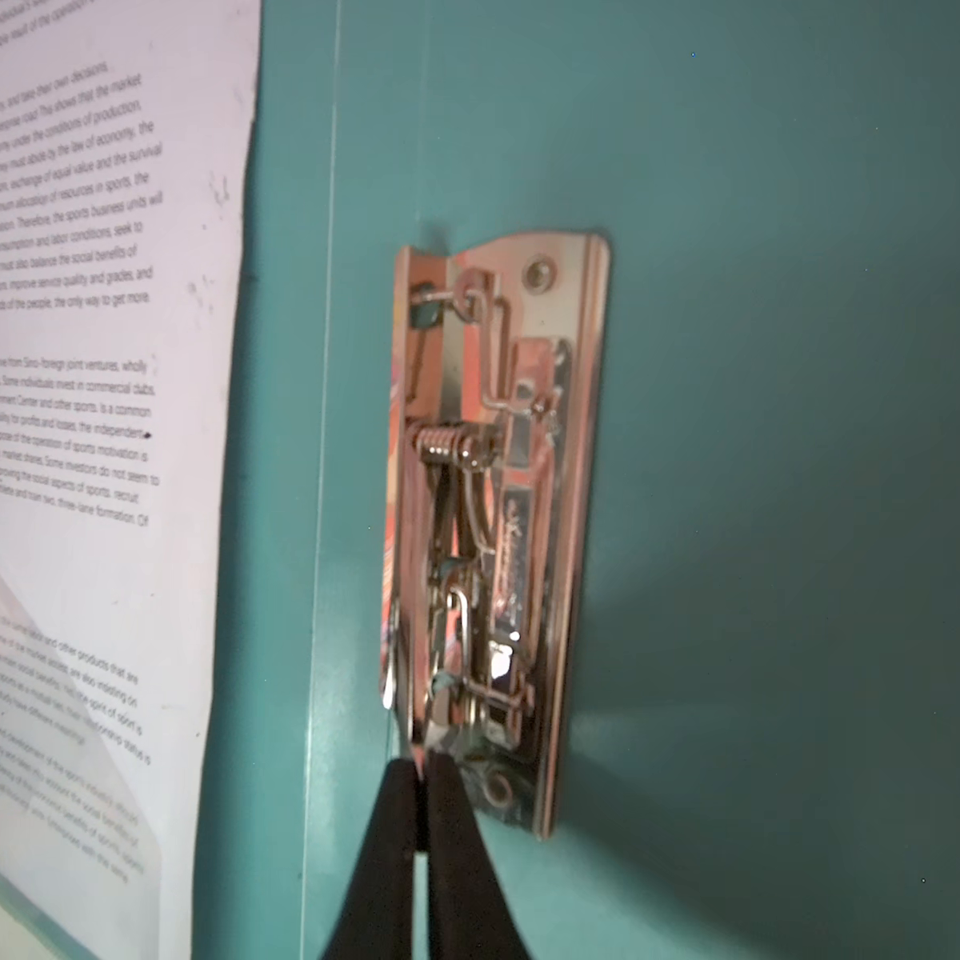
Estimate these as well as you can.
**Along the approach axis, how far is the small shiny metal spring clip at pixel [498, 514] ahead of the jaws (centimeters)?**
1.4

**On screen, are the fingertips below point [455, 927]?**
no

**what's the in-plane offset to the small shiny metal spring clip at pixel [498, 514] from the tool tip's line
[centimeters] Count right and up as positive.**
(+1.5, +4.3)

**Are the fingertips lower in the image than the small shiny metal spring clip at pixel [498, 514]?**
yes

